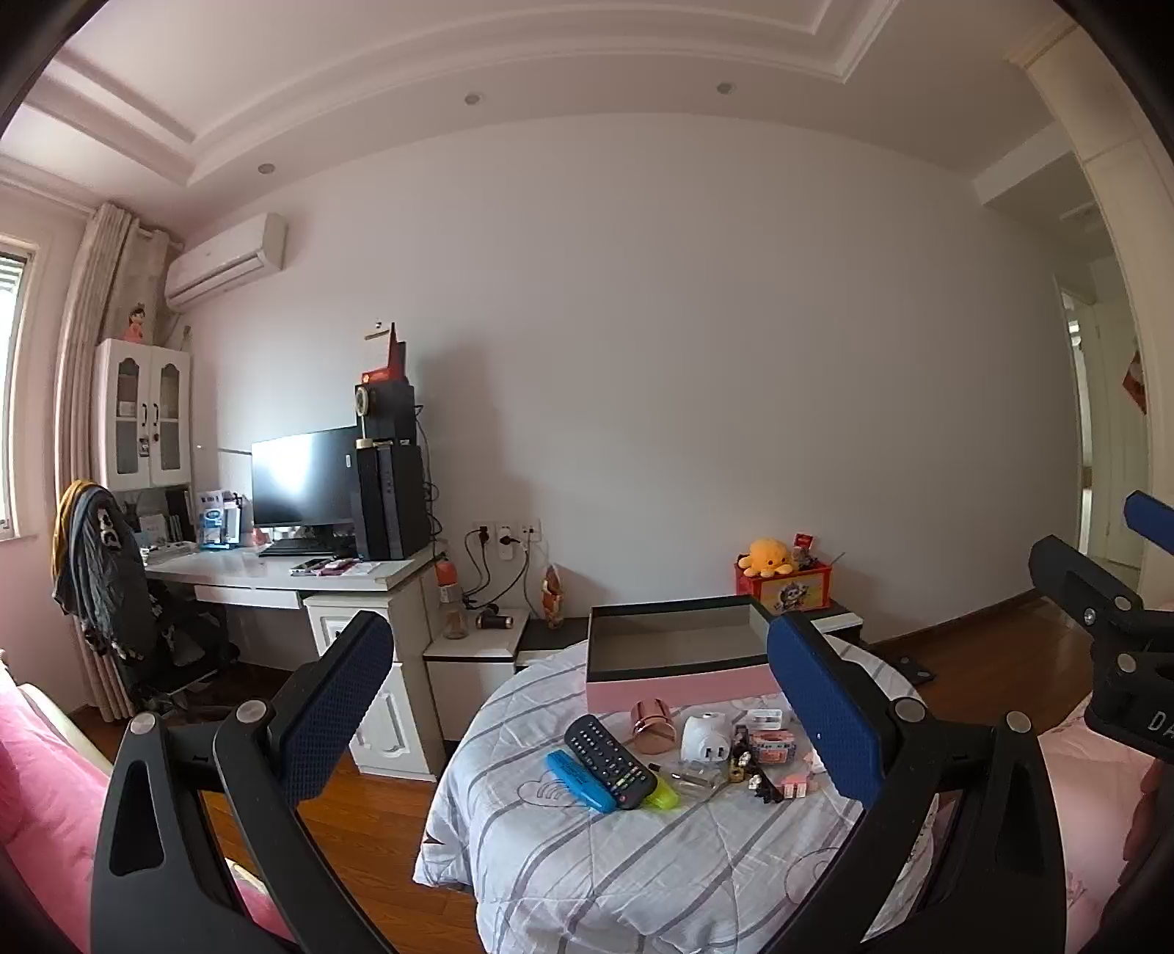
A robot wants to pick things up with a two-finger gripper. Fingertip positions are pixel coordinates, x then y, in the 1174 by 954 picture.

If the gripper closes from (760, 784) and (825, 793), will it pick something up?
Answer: No

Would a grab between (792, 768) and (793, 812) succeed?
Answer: Yes

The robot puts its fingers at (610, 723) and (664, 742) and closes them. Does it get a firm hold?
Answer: No

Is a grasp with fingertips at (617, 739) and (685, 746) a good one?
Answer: No

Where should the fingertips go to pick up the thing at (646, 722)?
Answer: [[622, 734], [679, 727]]

